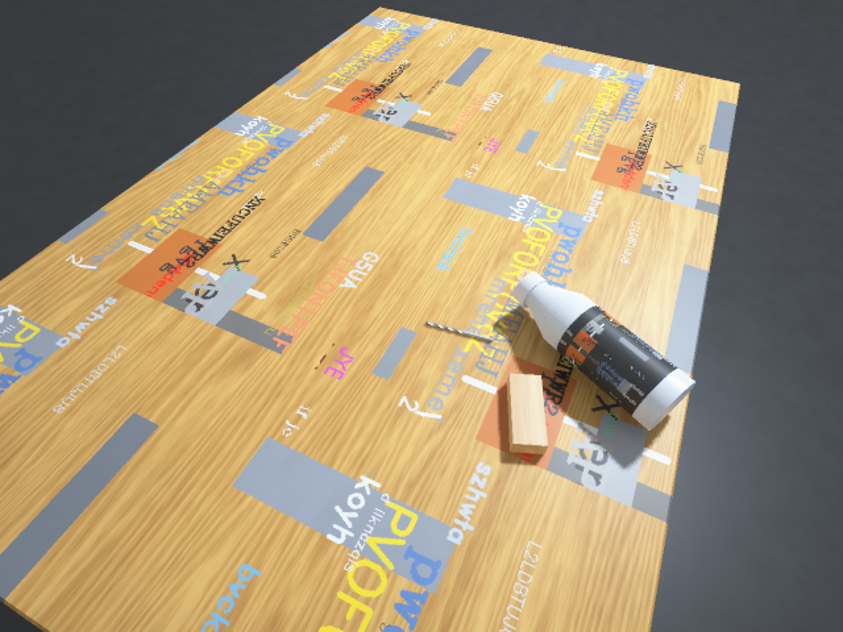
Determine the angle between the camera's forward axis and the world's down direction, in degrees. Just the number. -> 39
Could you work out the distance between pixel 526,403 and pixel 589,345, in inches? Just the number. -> 2.6
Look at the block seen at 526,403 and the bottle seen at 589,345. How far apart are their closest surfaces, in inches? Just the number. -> 1.1
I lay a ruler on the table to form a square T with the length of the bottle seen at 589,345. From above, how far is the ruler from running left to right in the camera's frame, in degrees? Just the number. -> 39
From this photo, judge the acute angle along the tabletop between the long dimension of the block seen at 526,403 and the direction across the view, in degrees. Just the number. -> 86
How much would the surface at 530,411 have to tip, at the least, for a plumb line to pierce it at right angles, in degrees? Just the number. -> 0
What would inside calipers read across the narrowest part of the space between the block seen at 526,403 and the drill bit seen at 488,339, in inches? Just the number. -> 1.6
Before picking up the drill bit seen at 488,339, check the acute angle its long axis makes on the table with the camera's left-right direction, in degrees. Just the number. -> 18
